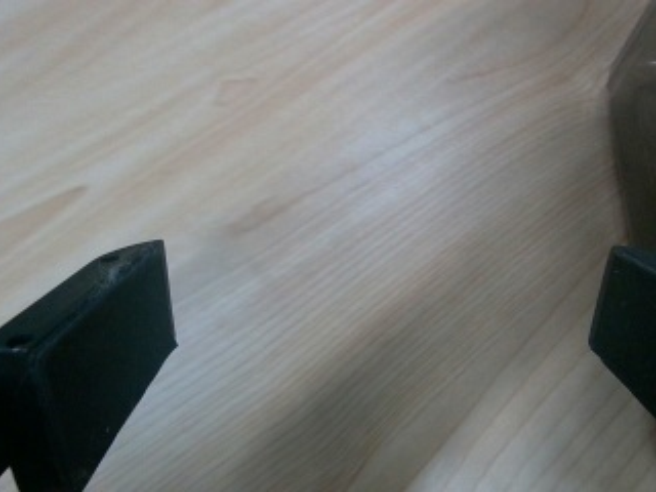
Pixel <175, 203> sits 18 cm from the camera.
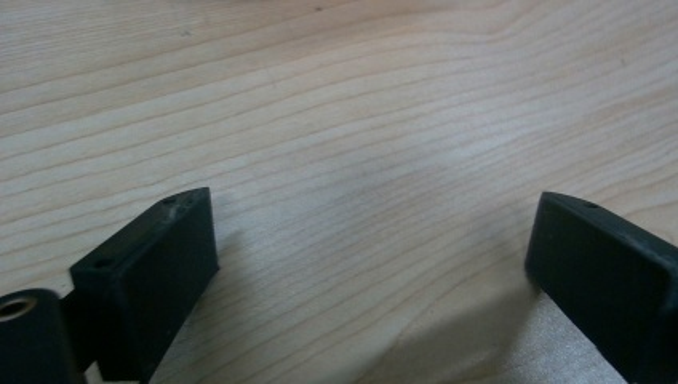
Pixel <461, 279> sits 10 cm from the camera.
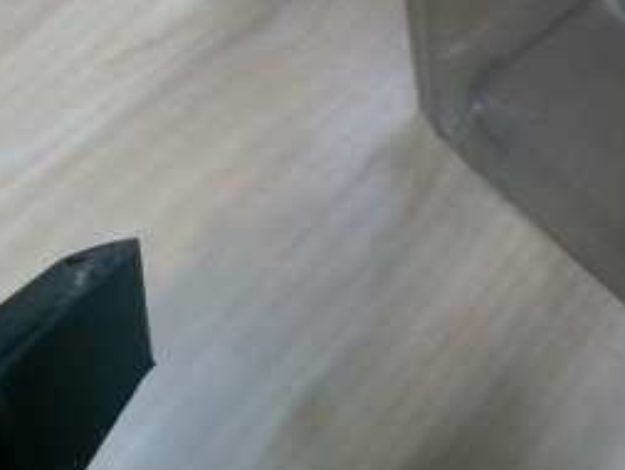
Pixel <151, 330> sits 15 cm from the camera.
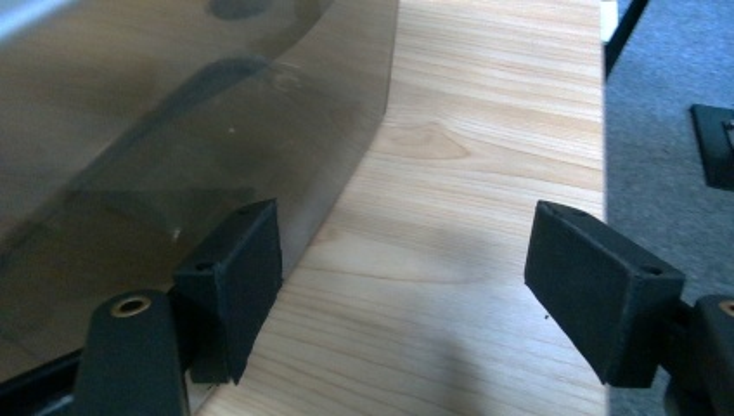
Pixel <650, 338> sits 7 cm from the camera.
